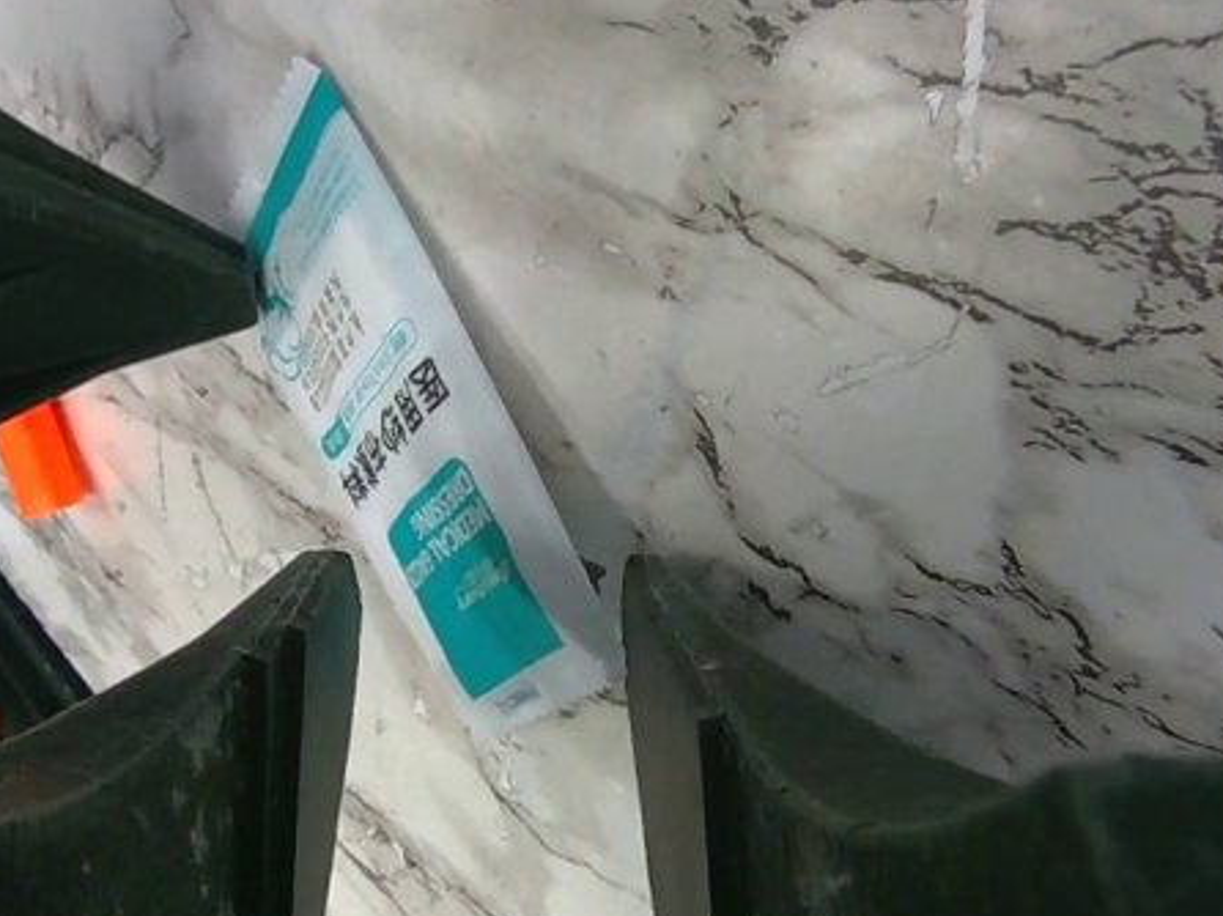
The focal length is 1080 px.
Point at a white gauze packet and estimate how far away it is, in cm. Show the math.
Position in the image: (374, 363)
Edges: (262, 144), (551, 708)
Span in pixels = √((551 - 262)² + (708 - 144)²) = 634 px
Physical span ≈ 10.7 cm
Distance from the camera = focal length × physical span / span in pixels = 1080 × 10.7 / 634 = 18.2 cm
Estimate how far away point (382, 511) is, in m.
0.183
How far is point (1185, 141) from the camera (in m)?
0.089
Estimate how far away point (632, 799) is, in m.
0.173
